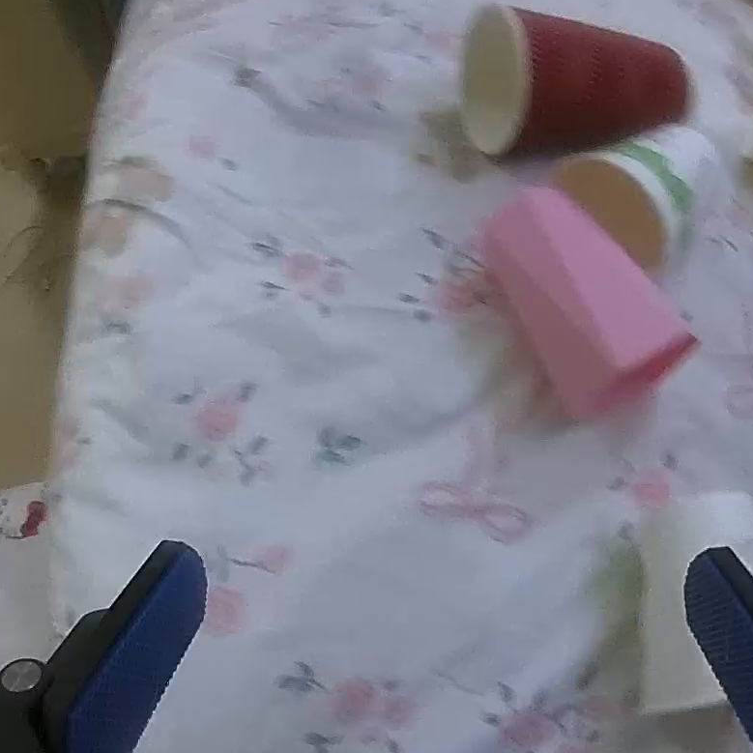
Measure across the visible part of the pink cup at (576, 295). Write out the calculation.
True size ≈ 5.6 cm
Edges: (524, 333), (630, 258)
Apparent size = √((630 − 524)² + (333 − 258)²) = 130 px
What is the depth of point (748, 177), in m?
0.335
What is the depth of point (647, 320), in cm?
22.4
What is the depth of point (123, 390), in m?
0.240
